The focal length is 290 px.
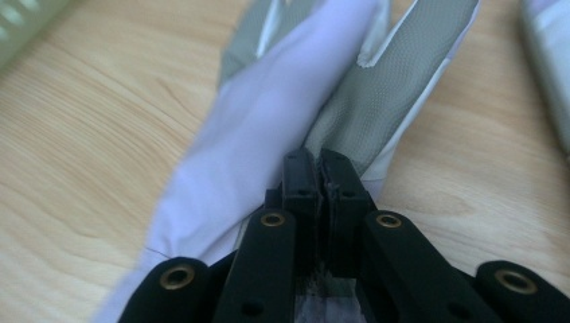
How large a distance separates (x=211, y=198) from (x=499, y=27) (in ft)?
0.638

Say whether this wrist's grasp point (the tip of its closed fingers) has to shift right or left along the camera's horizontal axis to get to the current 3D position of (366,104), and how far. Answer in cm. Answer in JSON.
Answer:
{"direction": "right", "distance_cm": 2.0}

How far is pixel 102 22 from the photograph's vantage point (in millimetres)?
218

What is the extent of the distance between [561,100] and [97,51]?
27.2cm

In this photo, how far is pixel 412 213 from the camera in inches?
5.32

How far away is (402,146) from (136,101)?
0.160 meters

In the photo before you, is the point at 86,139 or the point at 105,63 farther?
the point at 105,63

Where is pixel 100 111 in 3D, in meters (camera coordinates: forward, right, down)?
(0.184, -0.117, -0.032)

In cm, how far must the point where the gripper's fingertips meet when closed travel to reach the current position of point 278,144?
2.4

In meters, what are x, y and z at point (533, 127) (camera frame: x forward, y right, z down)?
(0.146, 0.125, -0.017)

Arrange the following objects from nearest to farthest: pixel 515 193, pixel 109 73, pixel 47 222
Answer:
pixel 515 193
pixel 47 222
pixel 109 73

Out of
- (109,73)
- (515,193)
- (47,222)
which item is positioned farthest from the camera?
(109,73)

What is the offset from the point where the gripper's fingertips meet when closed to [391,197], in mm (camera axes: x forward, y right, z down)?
(27, 42, 11)

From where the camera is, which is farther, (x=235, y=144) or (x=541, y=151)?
(x=541, y=151)

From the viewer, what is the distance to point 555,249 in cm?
12.3

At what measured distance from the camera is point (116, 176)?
16.3 cm

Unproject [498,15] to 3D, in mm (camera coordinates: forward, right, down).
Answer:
(178, 131, -89)

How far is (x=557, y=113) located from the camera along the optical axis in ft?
0.436

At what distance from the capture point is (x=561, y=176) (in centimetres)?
13.5

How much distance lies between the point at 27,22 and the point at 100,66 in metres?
0.064

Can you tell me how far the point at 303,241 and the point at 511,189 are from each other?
0.381 feet

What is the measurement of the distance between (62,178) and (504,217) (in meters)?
0.230

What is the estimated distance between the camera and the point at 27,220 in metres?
0.159

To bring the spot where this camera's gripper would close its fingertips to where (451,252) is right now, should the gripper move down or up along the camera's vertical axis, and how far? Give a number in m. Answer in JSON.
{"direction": "down", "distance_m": 0.033}

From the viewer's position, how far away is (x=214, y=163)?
0.324 feet

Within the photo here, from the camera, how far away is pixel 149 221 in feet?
0.492

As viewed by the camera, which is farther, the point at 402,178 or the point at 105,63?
the point at 105,63
